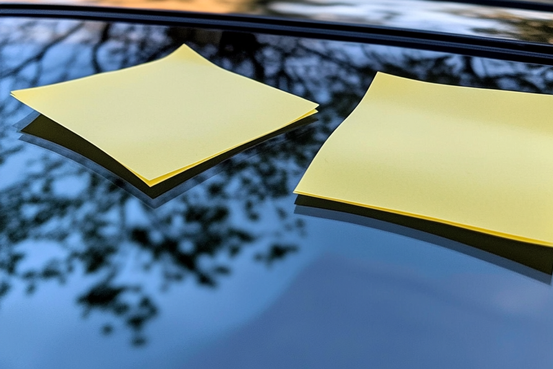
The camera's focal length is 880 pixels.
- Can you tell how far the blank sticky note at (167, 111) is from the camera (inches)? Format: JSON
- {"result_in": 11.8}
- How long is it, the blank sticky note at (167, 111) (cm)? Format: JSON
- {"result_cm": 10.4}
